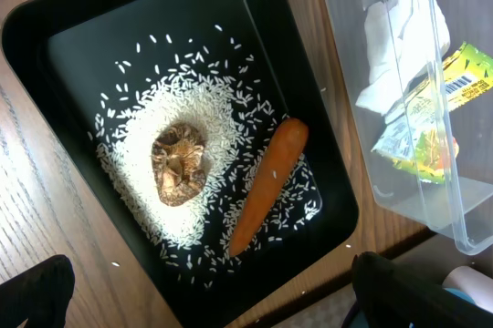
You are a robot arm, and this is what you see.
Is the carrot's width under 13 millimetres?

No.

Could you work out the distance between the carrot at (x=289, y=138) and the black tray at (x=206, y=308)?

Roughly 173 millimetres.

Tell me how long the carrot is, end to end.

Roughly 134 millimetres.

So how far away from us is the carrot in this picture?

Roughly 251 millimetres.

